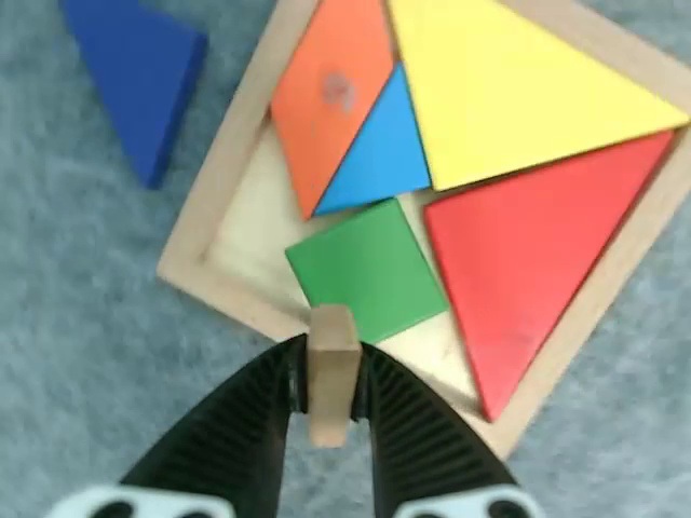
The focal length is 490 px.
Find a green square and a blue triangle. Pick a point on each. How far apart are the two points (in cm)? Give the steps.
Green square: at (366, 269), depth: about 14.1 cm
Blue triangle: at (136, 76), depth: about 13.9 cm
Difference in the image plane: about 8.5 cm
Depth difference = 14.1 - 13.9 = 0.2 cm
Distance = sqrt(difference in the image plane^2 + depth difference^2) = sqrt(8.5^2 + 0.2^2) = 8.5 cm
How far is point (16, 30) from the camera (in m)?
0.148
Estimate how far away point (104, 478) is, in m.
0.174
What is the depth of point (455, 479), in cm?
8.0
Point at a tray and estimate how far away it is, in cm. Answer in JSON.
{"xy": [219, 178], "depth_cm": 14.2}
